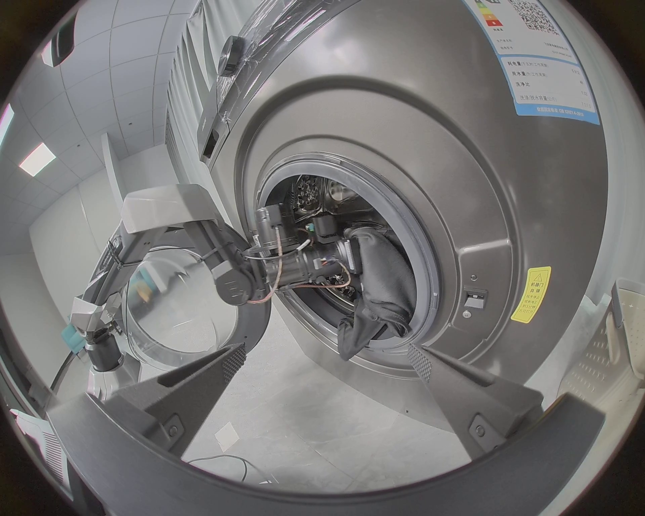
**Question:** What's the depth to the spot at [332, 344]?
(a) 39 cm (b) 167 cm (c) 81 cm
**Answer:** a

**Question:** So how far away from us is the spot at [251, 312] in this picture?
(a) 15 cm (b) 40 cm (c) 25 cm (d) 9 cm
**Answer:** b

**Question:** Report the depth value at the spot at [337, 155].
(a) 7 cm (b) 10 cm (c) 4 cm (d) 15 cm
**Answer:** d

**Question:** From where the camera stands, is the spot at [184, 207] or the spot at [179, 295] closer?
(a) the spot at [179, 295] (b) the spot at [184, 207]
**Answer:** b

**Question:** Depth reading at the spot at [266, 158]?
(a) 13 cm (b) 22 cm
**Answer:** b

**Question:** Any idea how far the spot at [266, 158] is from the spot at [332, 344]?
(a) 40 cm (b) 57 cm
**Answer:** a

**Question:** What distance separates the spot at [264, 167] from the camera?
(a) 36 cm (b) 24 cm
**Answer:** b

